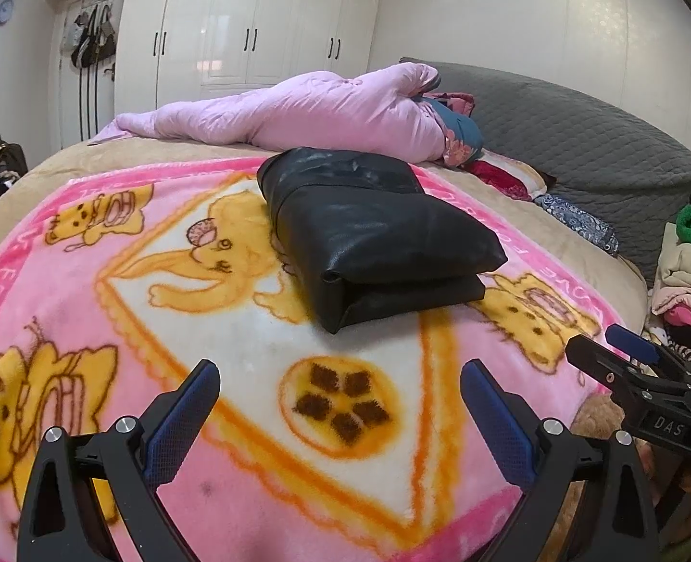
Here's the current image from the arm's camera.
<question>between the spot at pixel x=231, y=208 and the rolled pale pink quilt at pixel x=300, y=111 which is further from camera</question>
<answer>The rolled pale pink quilt at pixel x=300, y=111, I'd say.</answer>
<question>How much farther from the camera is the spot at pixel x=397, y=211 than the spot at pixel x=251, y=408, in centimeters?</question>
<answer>That's about 9 centimeters.</answer>
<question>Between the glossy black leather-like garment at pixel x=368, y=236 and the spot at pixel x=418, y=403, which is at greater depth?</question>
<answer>The more distant is the glossy black leather-like garment at pixel x=368, y=236.</answer>
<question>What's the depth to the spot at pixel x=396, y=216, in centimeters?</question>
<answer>Somewhere near 28 centimeters.</answer>
